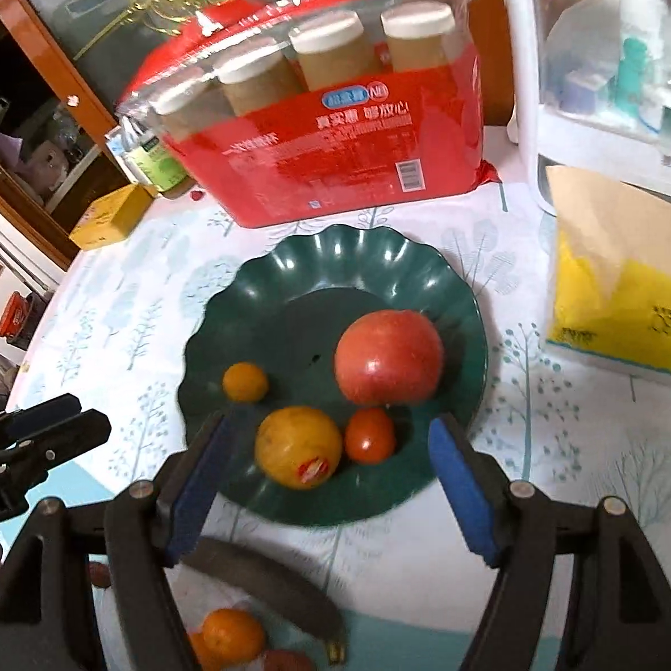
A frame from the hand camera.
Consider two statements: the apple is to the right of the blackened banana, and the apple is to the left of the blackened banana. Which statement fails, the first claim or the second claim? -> the second claim
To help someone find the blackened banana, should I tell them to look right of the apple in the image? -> no
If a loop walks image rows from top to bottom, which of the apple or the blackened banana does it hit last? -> the blackened banana
